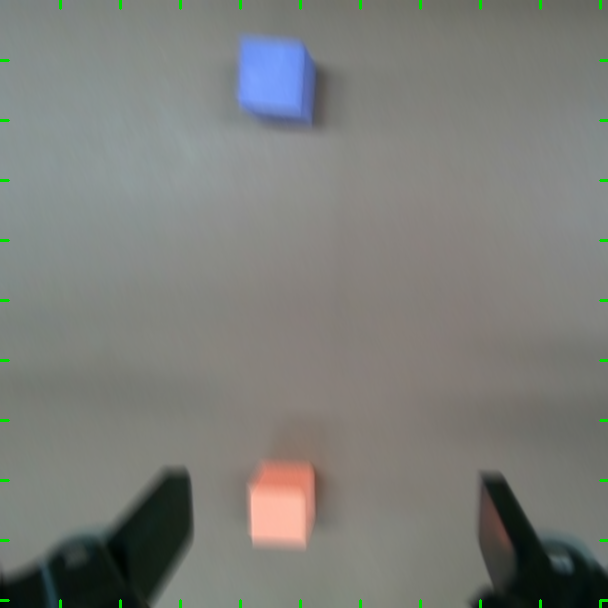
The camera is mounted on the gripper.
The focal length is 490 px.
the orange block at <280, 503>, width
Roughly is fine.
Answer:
7 cm.
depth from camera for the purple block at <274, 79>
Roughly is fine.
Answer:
45 cm.
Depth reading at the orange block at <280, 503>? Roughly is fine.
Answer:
53 cm.
